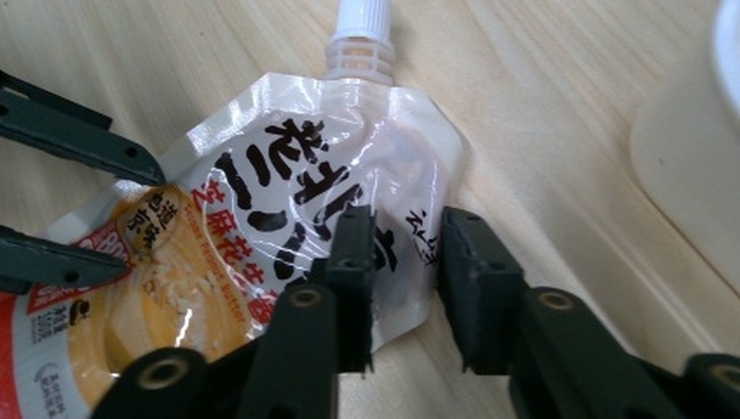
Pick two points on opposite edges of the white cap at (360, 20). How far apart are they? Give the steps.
Real span ≈ 1.6 cm
Edges: (338, 18), (390, 24)
Span in the image = √((390 − 338)² + (24 − 18)²) = 52 px
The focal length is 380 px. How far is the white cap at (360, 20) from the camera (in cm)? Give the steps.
Depth = focal length × real span ÷ span in the image = 380 × 1.6 ÷ 52 = 11.7 cm
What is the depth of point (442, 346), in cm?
10.9
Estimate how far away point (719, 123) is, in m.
0.065
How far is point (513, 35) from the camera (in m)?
0.124
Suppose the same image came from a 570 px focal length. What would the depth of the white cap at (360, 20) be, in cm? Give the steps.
Depth = focal length × real span ÷ span in the image = 570 × 1.6 ÷ 52 = 17.5 cm
